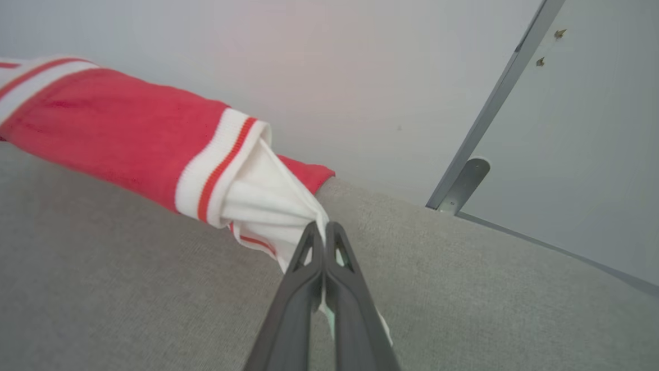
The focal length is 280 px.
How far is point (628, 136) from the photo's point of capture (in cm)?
44.1

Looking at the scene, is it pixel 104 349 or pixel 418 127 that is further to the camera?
pixel 418 127

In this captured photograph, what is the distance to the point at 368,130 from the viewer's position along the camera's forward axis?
1.604ft

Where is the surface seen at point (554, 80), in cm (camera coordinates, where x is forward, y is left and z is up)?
(41.8, -34.0, 15.8)

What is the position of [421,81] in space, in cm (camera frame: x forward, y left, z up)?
(40.9, -13.4, 15.3)

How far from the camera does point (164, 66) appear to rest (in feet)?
1.614

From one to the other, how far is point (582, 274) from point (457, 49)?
295mm

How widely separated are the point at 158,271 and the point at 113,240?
5.5 cm

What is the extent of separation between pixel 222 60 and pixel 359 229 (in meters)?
0.384

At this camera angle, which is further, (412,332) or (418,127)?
(418,127)

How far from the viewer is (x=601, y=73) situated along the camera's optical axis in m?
0.397

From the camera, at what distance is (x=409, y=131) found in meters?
0.470

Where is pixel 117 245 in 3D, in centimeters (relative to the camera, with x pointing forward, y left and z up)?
(23.9, 18.8, -5.3)

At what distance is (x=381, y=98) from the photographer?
1.465 ft

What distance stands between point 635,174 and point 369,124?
473 millimetres

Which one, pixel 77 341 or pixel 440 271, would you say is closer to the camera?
pixel 77 341

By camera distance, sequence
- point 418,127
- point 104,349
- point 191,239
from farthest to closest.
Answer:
point 418,127
point 191,239
point 104,349

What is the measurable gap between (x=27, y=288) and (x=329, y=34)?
0.428 meters

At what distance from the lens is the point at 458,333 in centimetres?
22.9

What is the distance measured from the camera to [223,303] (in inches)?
8.66

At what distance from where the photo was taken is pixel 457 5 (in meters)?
0.331

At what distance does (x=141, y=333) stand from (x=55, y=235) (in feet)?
0.431

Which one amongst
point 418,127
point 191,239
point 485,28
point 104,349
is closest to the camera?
point 104,349
